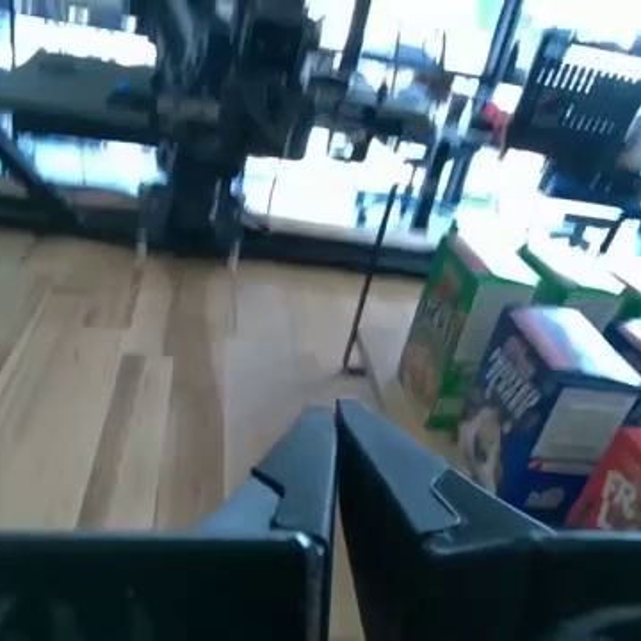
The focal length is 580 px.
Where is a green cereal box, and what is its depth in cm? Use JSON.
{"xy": [479, 278], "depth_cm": 35.1}
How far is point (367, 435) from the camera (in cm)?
8.6
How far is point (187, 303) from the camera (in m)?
0.597
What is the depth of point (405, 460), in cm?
7.7
